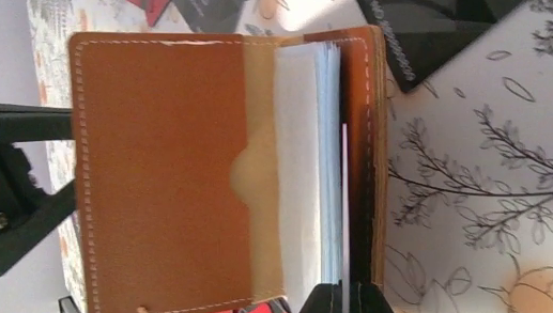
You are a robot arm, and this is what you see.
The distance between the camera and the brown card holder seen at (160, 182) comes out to 16.9 centimeters.
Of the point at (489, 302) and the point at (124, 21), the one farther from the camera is the point at (124, 21).
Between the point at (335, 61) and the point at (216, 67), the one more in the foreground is the point at (335, 61).
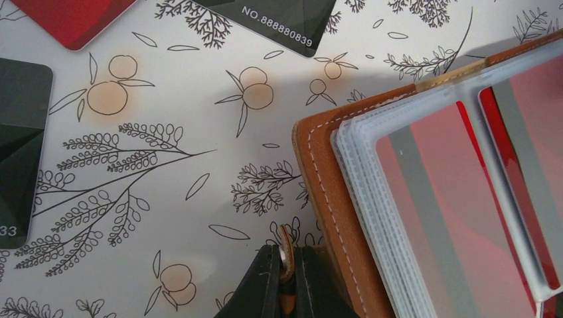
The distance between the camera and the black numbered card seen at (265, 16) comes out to 10.2 centimeters.
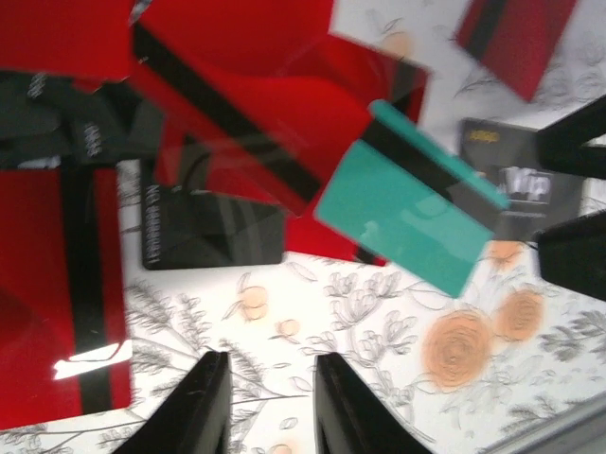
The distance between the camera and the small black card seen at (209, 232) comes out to 14.5 centimeters.
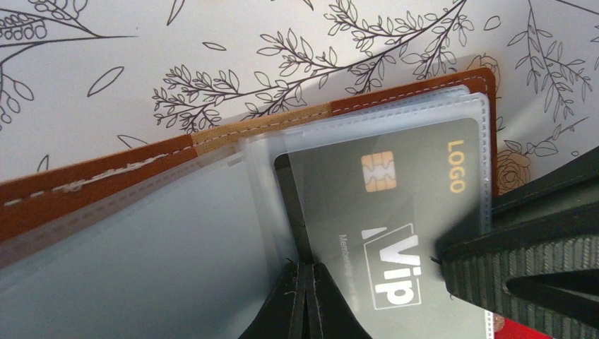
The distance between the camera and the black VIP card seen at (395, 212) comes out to 8.8 centimeters.
